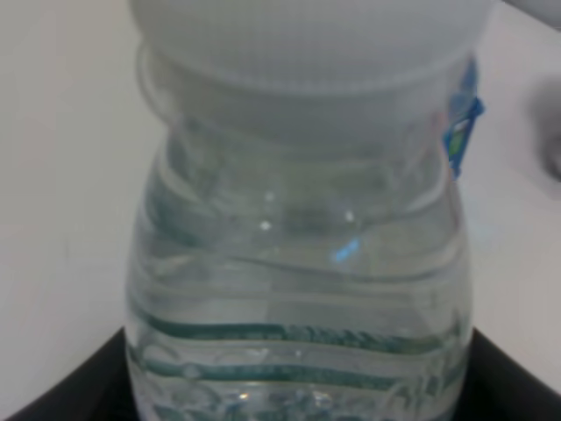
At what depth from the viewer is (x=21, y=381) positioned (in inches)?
9.69

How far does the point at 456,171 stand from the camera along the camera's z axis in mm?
305

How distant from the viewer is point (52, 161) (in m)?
0.332

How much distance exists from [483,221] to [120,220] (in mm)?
205

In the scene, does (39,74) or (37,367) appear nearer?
(37,367)

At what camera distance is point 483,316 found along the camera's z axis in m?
0.263

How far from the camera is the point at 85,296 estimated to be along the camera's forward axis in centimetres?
27.3

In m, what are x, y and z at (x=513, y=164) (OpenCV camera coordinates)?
(0.143, -0.030, 0.325)

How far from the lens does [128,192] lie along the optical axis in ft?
1.035

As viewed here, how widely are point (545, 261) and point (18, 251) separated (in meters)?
0.282

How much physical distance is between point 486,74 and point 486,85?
12mm

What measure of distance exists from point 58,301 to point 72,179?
8.4 centimetres

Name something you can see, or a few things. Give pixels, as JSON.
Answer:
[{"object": "bottle", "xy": [297, 263]}]

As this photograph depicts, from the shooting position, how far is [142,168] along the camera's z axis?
1.074 feet

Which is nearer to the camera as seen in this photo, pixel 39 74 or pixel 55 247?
pixel 55 247

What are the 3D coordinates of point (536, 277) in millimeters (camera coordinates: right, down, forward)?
(132, 33, 275)

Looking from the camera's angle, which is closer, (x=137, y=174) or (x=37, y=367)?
(x=37, y=367)

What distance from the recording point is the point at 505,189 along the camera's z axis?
0.313m
